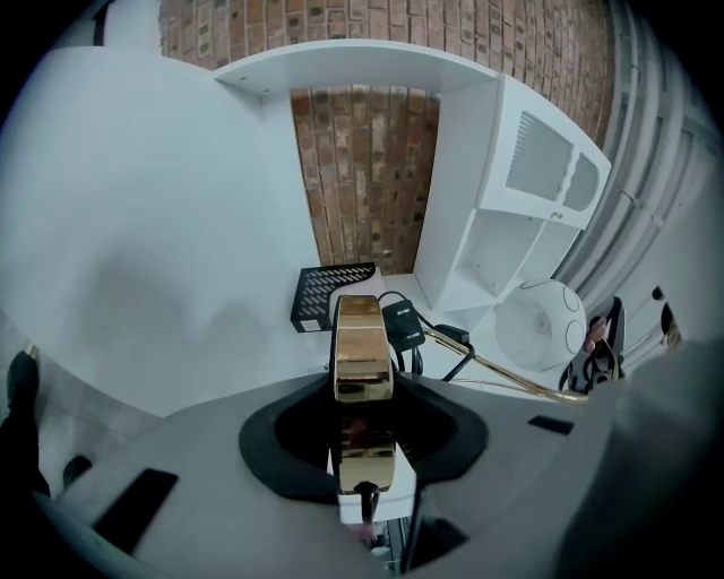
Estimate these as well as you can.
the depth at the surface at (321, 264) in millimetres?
818 millimetres

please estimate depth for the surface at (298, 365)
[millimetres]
580 millimetres

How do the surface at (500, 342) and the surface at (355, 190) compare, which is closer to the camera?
the surface at (355, 190)

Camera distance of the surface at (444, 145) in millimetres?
389 millimetres

